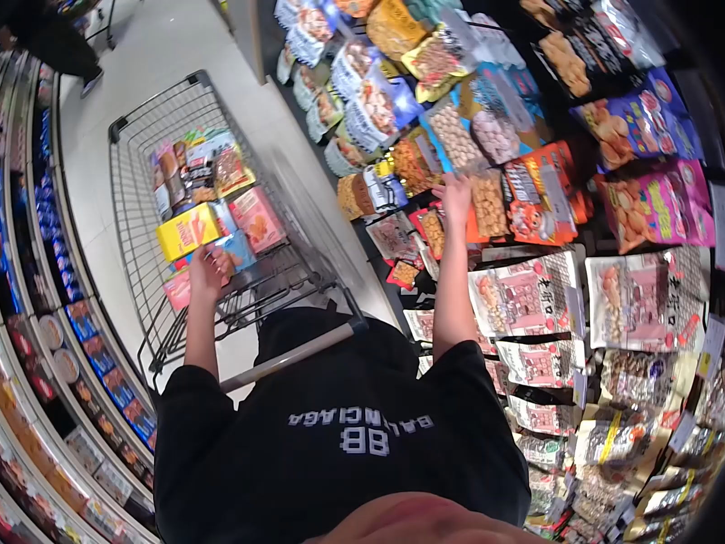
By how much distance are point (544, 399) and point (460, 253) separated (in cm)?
52.9

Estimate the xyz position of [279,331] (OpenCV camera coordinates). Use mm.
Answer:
(-179, 129, 579)

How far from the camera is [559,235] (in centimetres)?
39.4

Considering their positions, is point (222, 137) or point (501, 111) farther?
point (222, 137)

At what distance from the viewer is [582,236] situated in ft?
1.55

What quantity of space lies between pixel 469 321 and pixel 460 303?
0.114 feet

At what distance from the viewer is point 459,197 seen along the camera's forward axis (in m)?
0.47

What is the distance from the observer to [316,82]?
1.01 metres

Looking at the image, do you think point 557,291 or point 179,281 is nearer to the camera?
point 557,291

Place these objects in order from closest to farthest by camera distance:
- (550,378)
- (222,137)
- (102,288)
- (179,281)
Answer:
(550,378) → (179,281) → (222,137) → (102,288)

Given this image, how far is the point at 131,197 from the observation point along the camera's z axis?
58.6 cm

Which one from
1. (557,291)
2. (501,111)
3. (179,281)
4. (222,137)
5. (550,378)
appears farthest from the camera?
(222,137)

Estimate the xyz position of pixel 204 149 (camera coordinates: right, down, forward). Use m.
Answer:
(-0.499, -0.407, 0.731)

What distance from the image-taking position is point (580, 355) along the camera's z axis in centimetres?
46.2

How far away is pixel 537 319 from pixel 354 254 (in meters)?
1.01

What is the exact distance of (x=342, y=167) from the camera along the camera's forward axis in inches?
45.90

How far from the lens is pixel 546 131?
402 millimetres

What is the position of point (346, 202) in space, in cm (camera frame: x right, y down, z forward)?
(-6.5, -30.0, 118.6)

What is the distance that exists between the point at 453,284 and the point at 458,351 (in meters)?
0.11

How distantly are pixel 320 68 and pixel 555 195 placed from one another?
40.63 inches

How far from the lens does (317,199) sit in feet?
4.45

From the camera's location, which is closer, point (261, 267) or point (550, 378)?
point (550, 378)

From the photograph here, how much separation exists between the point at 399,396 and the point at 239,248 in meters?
0.68
